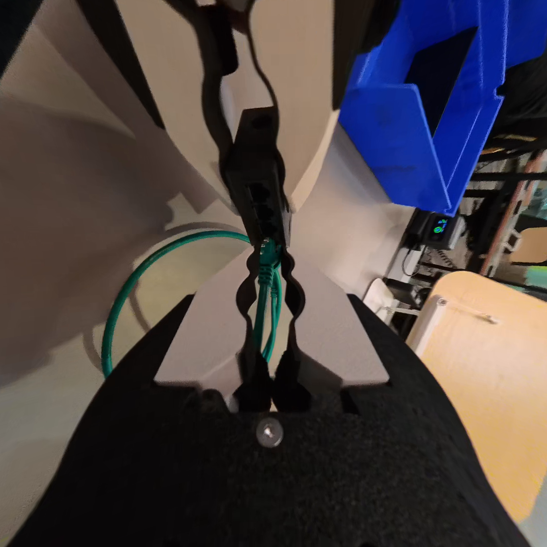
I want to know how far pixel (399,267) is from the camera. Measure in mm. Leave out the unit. 586
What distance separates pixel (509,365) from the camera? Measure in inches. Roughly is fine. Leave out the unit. 15
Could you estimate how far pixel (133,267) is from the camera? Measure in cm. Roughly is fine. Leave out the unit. 19
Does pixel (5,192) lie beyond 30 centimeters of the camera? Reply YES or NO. NO.
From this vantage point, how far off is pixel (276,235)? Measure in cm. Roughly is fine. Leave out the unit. 14
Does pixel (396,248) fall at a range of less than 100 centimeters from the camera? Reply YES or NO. YES.
